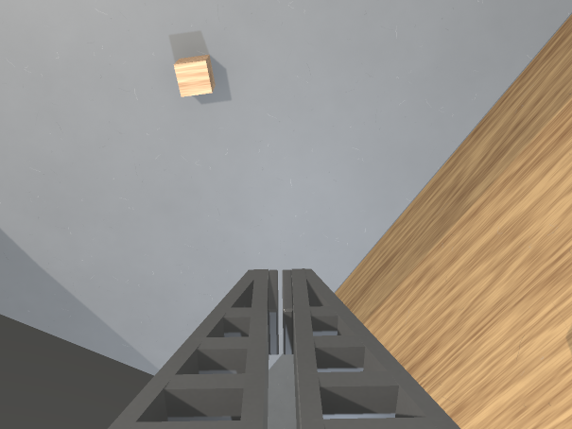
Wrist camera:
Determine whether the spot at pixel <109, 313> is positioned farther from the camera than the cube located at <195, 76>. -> yes
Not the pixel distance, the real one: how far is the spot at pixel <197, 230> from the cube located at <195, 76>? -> approx 16.0 cm
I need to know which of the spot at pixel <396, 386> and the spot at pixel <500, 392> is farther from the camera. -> It would be the spot at pixel <500, 392>.
